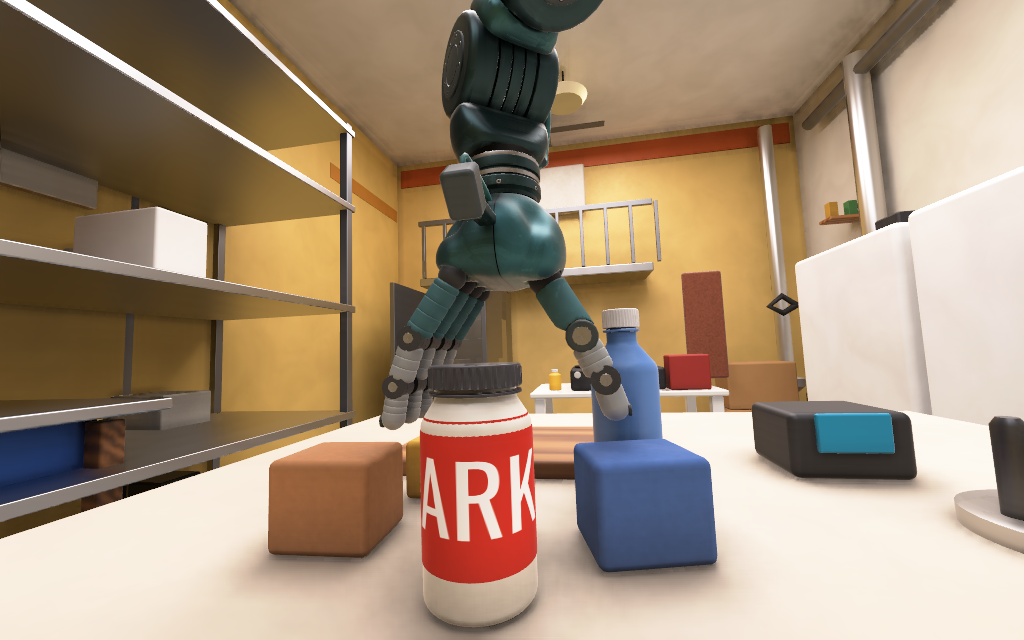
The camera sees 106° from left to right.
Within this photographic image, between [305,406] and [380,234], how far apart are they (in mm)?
1931

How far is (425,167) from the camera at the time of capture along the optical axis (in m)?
4.388

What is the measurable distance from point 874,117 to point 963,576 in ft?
12.016

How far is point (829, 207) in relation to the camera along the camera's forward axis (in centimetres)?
295.5

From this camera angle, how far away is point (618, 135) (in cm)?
397.0

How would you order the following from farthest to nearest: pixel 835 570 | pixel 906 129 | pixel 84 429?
1. pixel 906 129
2. pixel 84 429
3. pixel 835 570

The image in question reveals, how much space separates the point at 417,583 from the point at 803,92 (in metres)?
4.635

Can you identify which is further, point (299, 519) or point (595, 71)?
point (595, 71)

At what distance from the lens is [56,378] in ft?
4.881

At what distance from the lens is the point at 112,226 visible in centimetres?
129.7

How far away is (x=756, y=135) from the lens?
376.2 centimetres

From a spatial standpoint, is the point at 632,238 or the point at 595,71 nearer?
the point at 595,71

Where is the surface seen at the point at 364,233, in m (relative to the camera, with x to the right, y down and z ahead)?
(-1.410, -0.827, 3.698)

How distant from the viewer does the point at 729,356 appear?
3.672 metres

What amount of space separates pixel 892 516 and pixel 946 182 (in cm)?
310.5

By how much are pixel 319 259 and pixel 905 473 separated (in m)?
3.329

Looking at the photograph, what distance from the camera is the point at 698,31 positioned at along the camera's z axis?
2.691m

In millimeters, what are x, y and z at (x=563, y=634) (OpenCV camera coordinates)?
(23, 140, 172)

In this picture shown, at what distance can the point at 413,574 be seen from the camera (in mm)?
224

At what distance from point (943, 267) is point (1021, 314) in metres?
0.301

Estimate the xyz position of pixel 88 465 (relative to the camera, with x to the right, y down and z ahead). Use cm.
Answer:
(-112.9, 38.8, 103.2)

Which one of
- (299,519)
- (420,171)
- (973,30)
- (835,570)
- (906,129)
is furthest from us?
(420,171)

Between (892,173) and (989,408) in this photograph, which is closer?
(989,408)
